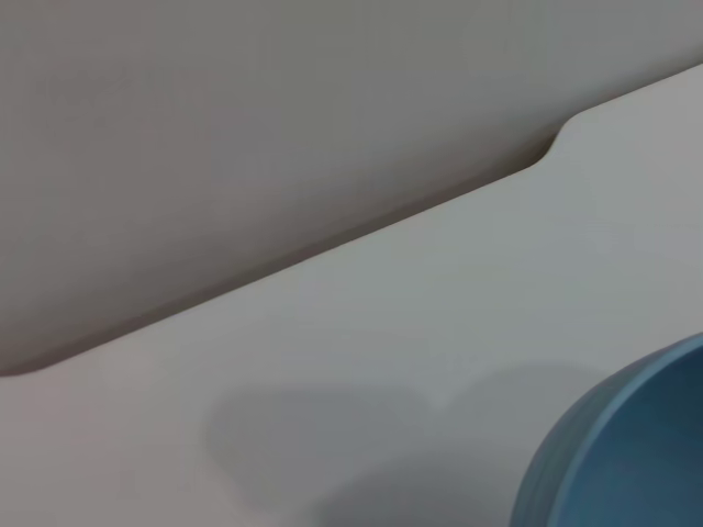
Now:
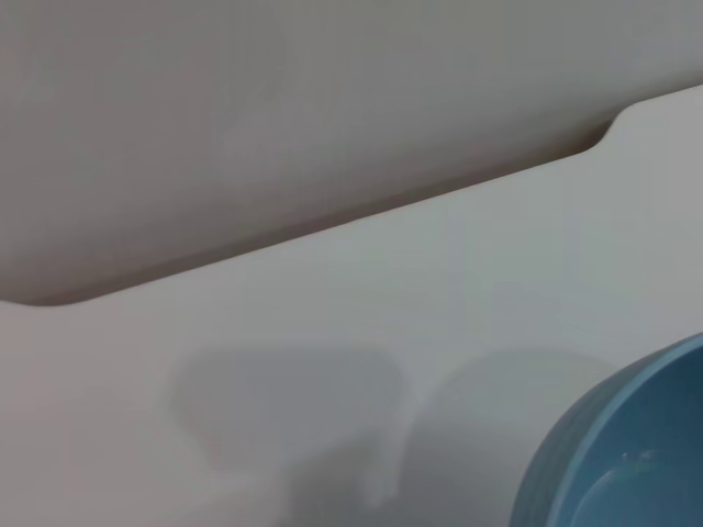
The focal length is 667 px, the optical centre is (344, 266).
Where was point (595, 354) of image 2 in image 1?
[552, 365]
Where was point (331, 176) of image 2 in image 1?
[281, 215]
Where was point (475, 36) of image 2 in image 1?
[400, 69]
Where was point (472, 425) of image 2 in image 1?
[434, 449]
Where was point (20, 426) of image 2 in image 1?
out of view
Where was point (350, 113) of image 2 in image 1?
[290, 154]
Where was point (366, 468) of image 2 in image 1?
[330, 504]
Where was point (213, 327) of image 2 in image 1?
[172, 378]
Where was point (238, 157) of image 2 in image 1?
[184, 208]
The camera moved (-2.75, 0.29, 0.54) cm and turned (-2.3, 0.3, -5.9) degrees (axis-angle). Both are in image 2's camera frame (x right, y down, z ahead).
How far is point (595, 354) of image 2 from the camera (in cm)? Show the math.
In image 1: (552, 365)
Lens distortion: small
Corrected for the turn = (552, 365) rotated by (2.3, -0.3, 5.9) degrees = (537, 358)
Parallax in x = 537 - 595 = -58 px
Pixels from centre = 537 - 344 = 193 px
Depth = (focal length * move right - pixels from centre * move ahead) / parallax = (667 * (-2.75) - 193 * 0.54) / (-58) = (-1834.25 - 104.22) / (-58) = -1938.47 / (-58) = 33.4 cm
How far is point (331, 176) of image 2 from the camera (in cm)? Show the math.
In image 1: (281, 215)
Lens distortion: small
Corrected for the turn = (281, 215) rotated by (2.3, -0.3, 5.9) degrees = (284, 182)
Parallax in x = 284 - 331 = -47 px
Pixels from centre = 284 - 344 = -60 px
Depth = (focal length * move right - pixels from centre * move ahead) / parallax = (667 * (-2.75) - (-60) * 0.54) / (-47) = (-1834.25 - (-32.4)) / (-47) = -1801.85 / (-47) = 38.3 cm
